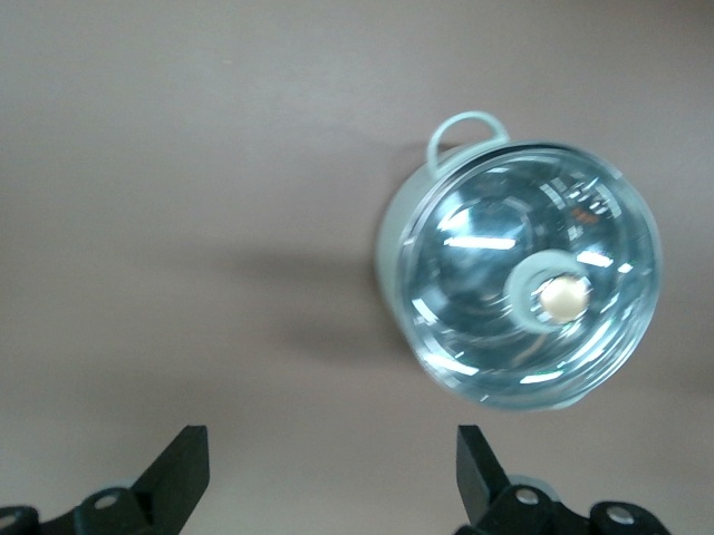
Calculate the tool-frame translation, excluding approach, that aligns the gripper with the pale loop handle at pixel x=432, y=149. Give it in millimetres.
right: 72 millimetres, then up: 149 millimetres
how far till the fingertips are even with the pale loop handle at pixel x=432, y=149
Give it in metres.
0.222 metres
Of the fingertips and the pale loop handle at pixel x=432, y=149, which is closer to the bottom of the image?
the fingertips
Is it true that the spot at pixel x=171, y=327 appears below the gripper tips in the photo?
no
